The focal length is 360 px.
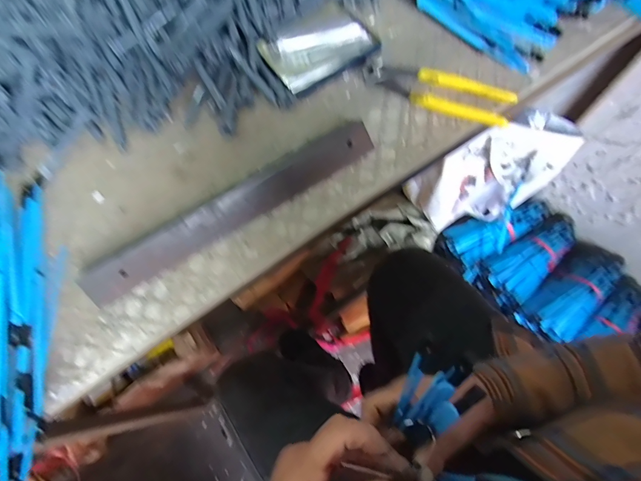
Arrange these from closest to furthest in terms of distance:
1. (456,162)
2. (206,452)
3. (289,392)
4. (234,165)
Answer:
(234,165), (289,392), (456,162), (206,452)

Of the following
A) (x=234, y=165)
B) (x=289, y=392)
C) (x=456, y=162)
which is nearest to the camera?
(x=234, y=165)

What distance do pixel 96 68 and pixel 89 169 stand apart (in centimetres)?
12.4

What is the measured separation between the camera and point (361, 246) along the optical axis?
105.1 centimetres

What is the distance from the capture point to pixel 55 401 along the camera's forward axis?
12.57 inches

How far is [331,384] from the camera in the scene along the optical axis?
71.0 cm

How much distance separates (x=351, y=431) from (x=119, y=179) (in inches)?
13.80

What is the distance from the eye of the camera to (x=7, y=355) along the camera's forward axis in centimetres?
30.4

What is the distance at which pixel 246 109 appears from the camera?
417 mm

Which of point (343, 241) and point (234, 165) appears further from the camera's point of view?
point (343, 241)

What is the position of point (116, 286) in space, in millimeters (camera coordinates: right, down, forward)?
(-194, 44, 341)

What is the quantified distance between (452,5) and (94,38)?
0.418 metres

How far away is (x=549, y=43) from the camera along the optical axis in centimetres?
40.8

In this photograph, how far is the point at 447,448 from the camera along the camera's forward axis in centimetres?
27.0

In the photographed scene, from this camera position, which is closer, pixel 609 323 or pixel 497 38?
pixel 497 38

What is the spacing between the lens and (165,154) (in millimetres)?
407

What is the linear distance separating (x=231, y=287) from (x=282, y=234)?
0.238 ft

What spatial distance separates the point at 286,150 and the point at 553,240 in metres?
0.811

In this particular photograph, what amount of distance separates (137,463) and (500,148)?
1145 millimetres

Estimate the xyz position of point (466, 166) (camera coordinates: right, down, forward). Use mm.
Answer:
(319, -162, 790)

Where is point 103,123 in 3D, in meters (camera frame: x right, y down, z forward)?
(-0.252, -0.136, 0.419)

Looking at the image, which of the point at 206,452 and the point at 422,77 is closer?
the point at 422,77

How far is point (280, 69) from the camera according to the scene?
465mm
